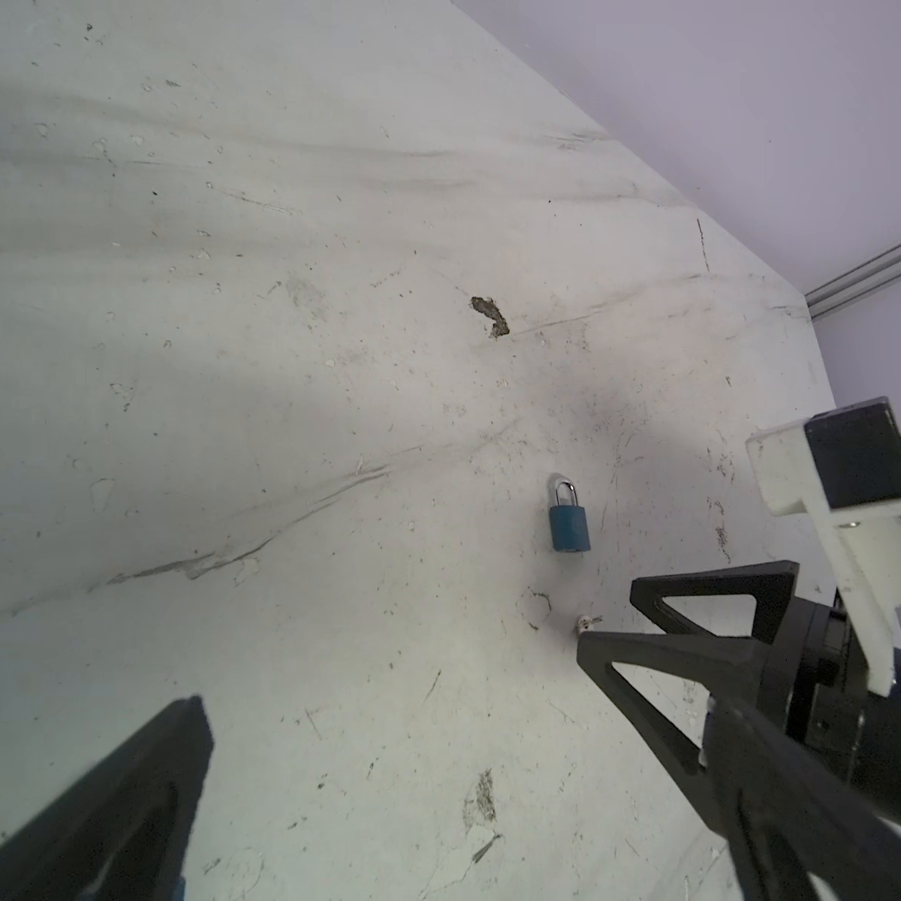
In terms of horizontal position, is the small blue padlock to the right of the gripper? Yes or no? Answer: Yes.
Is the dark stain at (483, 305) located at a straight-line distance greater than 20 centimeters from the gripper's fingertips? Yes or no? Answer: Yes.
which way does the dark stain move in the image to get to the small blue padlock, up or down? Answer: down
